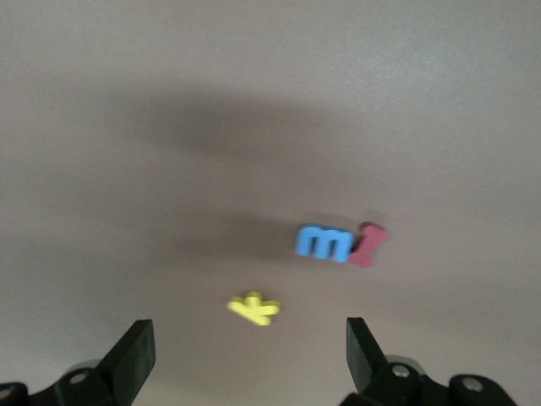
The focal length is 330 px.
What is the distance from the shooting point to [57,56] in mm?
217

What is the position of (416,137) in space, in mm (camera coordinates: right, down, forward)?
(91, -43, 207)

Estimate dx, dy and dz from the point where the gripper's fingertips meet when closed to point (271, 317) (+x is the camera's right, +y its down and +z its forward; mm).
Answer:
(10, 31, 98)

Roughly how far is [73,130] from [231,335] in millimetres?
199

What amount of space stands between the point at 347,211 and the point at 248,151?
0.079m

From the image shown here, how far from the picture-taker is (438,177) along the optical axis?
213mm

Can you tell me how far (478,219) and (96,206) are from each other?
10.81 inches

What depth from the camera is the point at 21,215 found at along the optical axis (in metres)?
0.259

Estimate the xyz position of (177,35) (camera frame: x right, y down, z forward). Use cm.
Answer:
(-6.0, -10.6, 20.5)

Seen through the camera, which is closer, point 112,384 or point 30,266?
point 112,384

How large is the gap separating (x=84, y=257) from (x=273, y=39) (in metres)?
0.221

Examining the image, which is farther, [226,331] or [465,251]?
[226,331]

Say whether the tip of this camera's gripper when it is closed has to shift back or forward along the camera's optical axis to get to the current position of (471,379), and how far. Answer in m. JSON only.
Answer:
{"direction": "back", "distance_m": 0.067}

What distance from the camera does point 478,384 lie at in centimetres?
9.4

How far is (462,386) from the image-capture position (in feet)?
0.311

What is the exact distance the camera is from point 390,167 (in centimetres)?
21.5

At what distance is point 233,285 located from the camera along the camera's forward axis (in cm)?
25.6

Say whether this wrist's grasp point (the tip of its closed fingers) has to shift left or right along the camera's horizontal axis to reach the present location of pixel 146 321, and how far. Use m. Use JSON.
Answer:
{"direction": "left", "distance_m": 0.045}

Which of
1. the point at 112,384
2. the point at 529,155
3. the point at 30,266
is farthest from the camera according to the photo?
the point at 30,266

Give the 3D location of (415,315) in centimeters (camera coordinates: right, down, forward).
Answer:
(10.8, 8.4, 24.6)

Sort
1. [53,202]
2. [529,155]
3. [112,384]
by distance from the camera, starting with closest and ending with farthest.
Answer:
[112,384] → [529,155] → [53,202]

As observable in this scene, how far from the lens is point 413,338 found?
0.828 feet

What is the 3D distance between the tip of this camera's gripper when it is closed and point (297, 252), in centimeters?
8.1

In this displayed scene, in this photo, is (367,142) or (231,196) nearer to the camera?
(367,142)

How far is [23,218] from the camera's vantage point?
0.260 m

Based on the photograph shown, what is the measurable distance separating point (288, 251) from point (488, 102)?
0.524ft

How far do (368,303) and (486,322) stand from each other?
0.286ft
